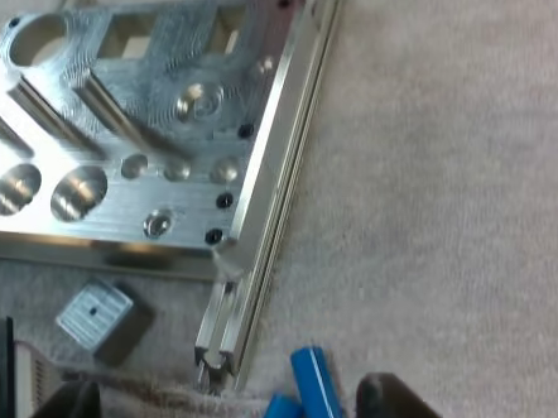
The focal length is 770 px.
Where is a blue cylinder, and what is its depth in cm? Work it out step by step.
Location: (316, 388)
Edges: (307, 417), (340, 408)
Apparent span = √((340 − 307)² + (417 − 408)²) = 34 px
Physical span ≈ 1.7 cm
Distance = focal length × physical span / apparent span = 770 × 1.7 / 34 = 38.5 cm
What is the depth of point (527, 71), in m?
0.453
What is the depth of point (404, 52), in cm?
49.6
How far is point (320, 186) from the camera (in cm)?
47.4
